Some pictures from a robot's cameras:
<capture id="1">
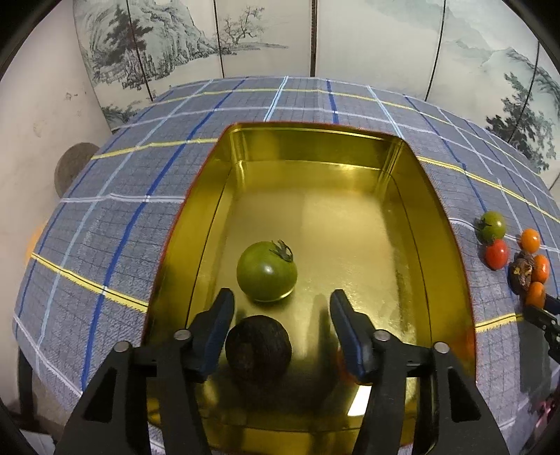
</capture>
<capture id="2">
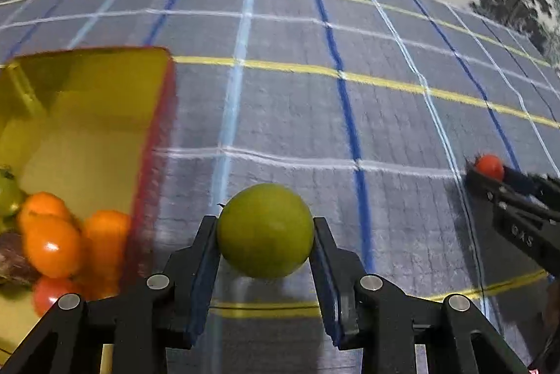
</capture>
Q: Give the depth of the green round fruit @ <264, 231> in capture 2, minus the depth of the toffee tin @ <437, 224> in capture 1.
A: -2.8 centimetres.
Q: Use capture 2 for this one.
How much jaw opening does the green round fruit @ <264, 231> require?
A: 3.5 centimetres.
